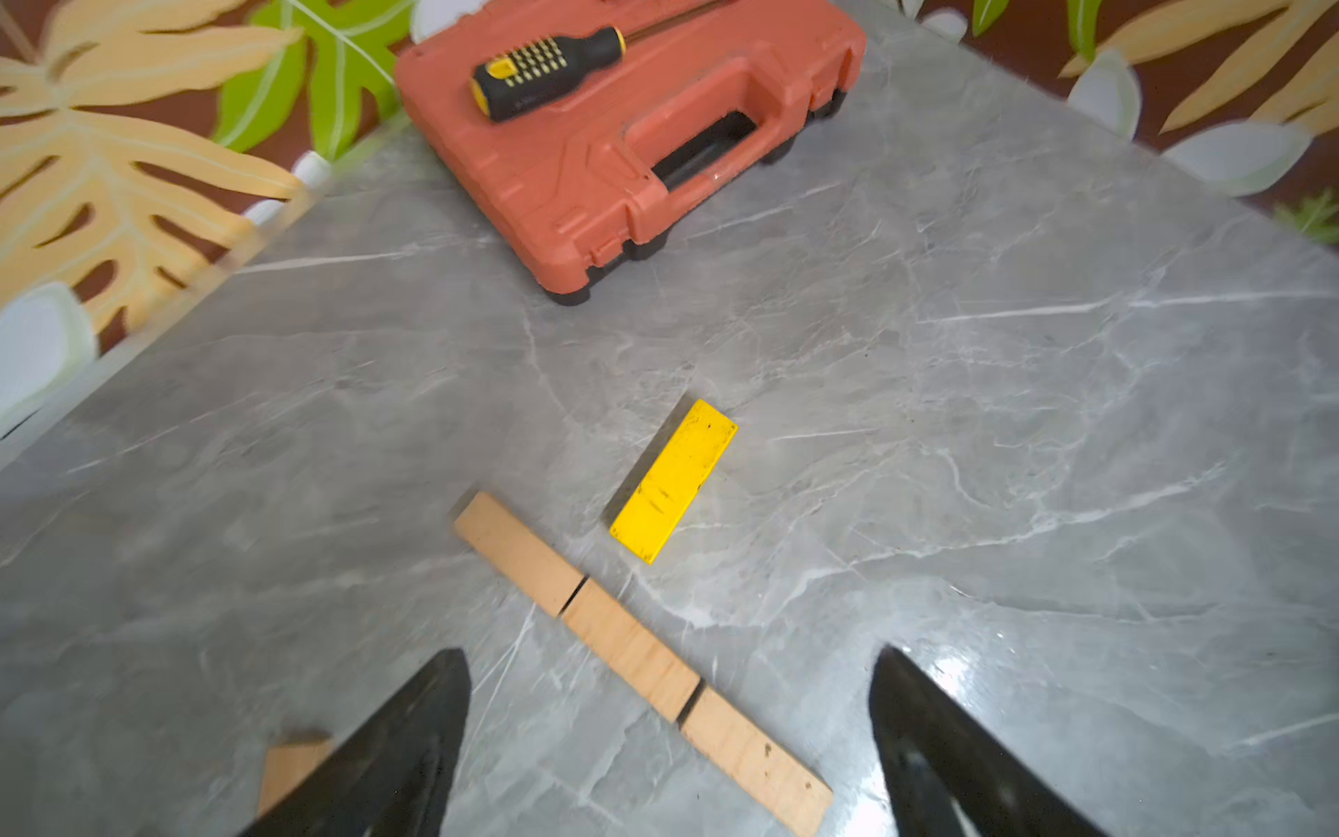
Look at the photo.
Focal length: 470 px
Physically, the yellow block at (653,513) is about 90 mm in length.
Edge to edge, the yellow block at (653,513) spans 30 mm.
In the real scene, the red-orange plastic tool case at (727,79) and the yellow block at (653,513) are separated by 261 mm, point to point.
